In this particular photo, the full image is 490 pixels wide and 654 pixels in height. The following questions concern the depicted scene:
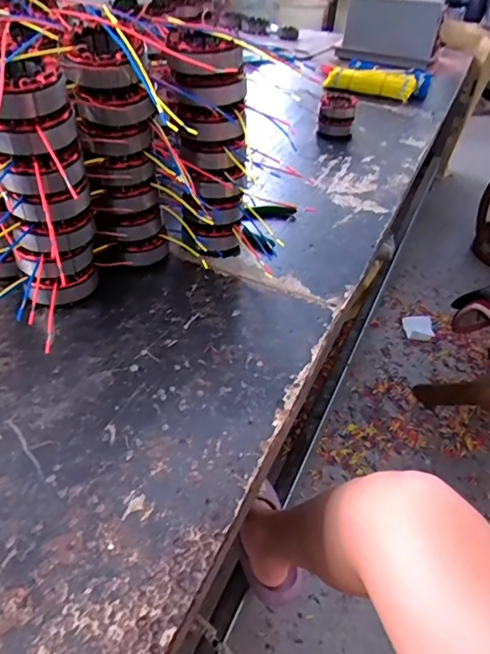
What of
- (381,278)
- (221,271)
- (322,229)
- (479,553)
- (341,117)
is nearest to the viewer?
(479,553)

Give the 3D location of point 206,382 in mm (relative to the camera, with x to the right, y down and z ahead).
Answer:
(-41, 58, 513)

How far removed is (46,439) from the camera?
1.459ft

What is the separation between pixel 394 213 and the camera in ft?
2.778

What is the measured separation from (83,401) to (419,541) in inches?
12.84

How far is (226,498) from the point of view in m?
0.410

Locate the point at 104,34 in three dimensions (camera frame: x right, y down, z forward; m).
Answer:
(-0.151, -0.312, 0.523)

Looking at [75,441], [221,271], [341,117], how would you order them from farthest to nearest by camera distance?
1. [341,117]
2. [221,271]
3. [75,441]

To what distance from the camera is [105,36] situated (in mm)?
523

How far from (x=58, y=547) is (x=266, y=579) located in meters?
0.430

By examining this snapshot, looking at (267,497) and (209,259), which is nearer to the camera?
(209,259)

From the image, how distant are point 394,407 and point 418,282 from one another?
0.583 metres

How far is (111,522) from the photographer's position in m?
0.389

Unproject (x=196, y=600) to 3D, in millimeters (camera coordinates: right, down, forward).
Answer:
(-35, 196, 350)

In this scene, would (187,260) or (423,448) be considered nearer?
(187,260)

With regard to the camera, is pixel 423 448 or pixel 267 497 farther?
pixel 423 448

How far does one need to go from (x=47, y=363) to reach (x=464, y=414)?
103.1cm

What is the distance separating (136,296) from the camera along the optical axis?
619 mm

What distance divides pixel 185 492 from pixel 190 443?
51 millimetres

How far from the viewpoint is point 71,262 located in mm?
560

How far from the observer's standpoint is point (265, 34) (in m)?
1.952

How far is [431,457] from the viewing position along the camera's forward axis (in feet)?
3.611

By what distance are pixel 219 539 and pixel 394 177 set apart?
0.790m
